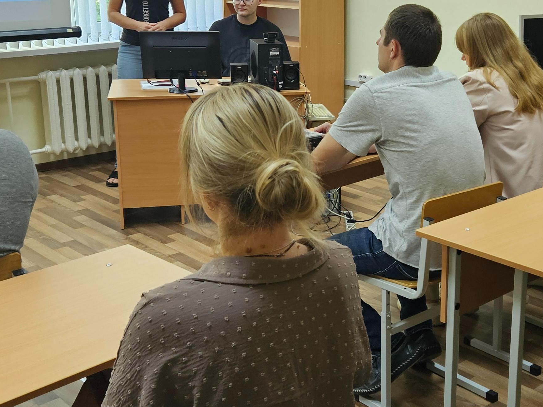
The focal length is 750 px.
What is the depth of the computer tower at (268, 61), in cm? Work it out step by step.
Opposite edges: (272, 31), (269, 87)
Physical span ~ 30.1 cm
Span in the image = sqrt((272 - 269)**2 + (87 - 31)**2) = 56 px
Distance = focal length * physical span / span in the image = 750 * 30.1 / 56 = 403.1 cm
